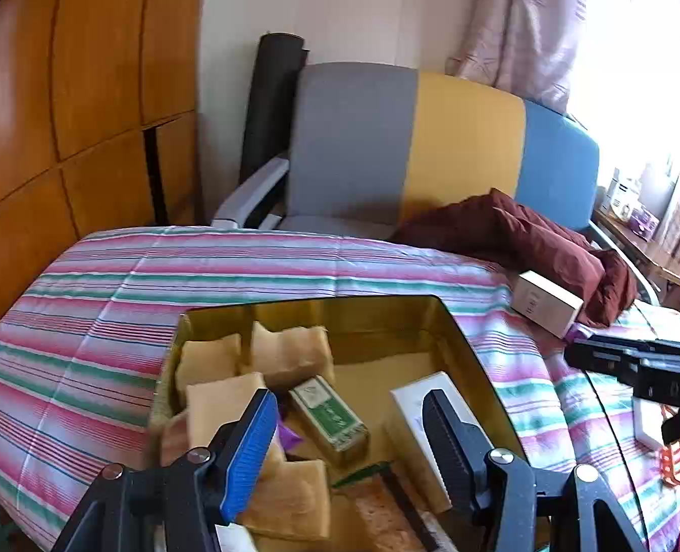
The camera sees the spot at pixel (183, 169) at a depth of 1.102 m.
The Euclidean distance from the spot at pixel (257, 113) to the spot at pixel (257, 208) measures 0.347 m.
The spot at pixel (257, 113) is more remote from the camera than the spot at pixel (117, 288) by 0.579 m.
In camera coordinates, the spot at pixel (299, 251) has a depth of 0.475 m.
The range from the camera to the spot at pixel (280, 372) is 0.246 m.
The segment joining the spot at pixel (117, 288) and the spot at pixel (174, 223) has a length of 0.801 m.
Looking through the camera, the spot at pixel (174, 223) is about 1.084 m away.
